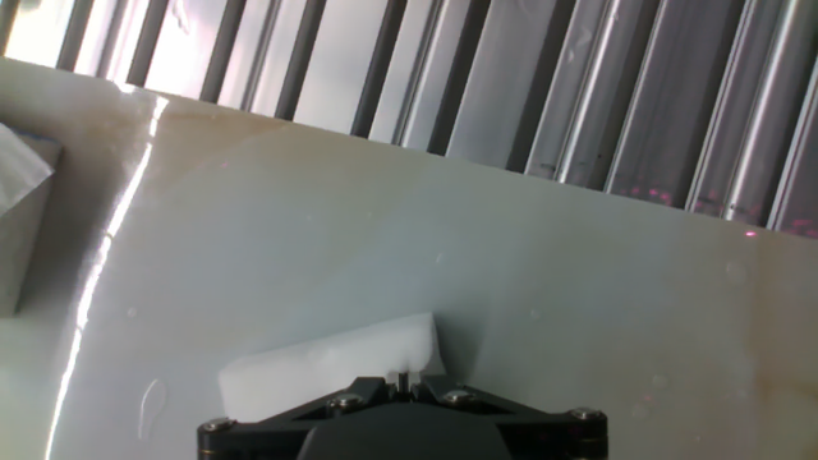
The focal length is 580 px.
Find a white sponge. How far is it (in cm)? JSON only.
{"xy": [274, 381], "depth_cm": 26.6}
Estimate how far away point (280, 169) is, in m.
0.291
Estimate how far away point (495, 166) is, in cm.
28.4
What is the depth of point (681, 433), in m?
0.274
